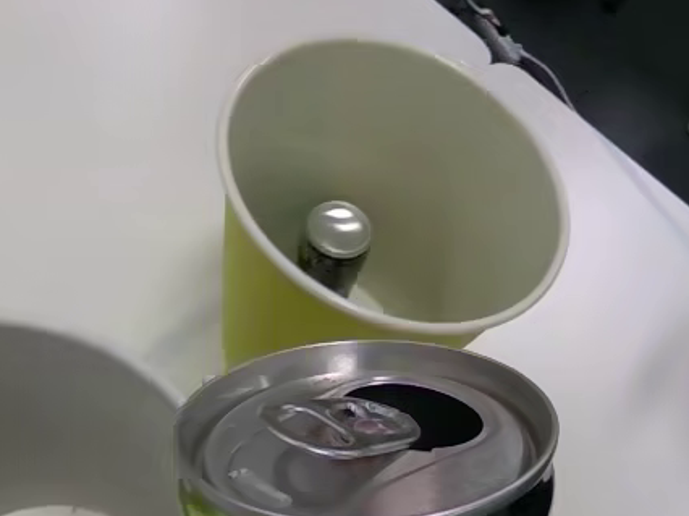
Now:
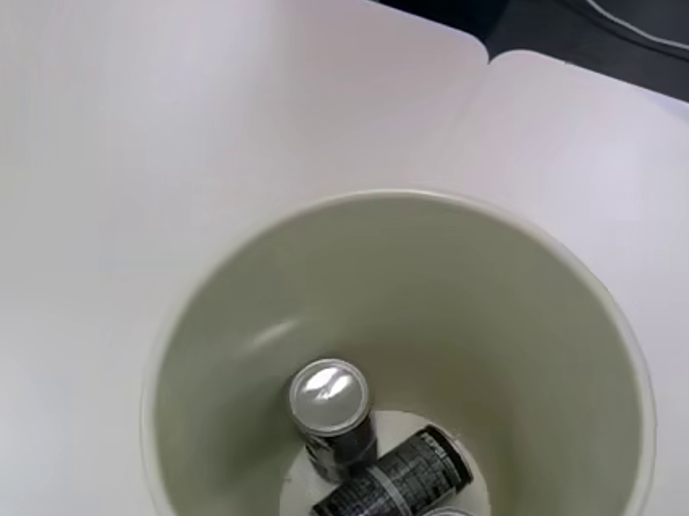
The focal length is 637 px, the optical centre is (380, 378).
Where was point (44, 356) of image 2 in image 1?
[54, 130]
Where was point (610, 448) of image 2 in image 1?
[527, 277]
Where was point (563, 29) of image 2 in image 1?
hidden
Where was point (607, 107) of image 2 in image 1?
[567, 132]
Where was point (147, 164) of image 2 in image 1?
[190, 20]
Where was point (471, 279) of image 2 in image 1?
[458, 153]
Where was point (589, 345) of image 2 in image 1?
[531, 210]
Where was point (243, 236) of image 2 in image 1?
[319, 36]
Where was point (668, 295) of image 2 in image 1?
[574, 276]
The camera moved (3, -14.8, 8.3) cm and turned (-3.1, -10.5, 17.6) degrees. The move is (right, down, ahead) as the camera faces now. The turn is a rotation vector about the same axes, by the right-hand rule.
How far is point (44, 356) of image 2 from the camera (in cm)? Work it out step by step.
Match in image 1: (54, 130)
Lens distortion: small
With the camera's turn undone = (54, 130) rotated by (3.1, 10.5, -17.6) degrees = (125, 199)
Parallax in y = 199 - 356 = -157 px
Pixels from centre = 199 - 378 = -179 px
Depth = (focal length * move down - pixels from centre * move ahead) / parallax = (637 * (-14.8) - (-179) * 8.3) / (-157) = (-9427.6 - (-1485.7)) / (-157) = -7941.9 / (-157) = 50.6 cm
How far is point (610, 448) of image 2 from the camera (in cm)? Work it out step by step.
Match in image 1: (527, 277)
Lens distortion: small
With the camera's turn undone = (527, 277) rotated by (3.1, 10.5, -17.6) degrees = (611, 174)
Parallax in y = 174 - 448 = -274 px
Pixels from centre = 174 - 378 = -204 px
Depth = (focal length * move down - pixels from centre * move ahead) / parallax = (637 * (-14.8) - (-204) * 8.3) / (-274) = (-9427.6 - (-1693.2)) / (-274) = -7734.4 / (-274) = 28.2 cm
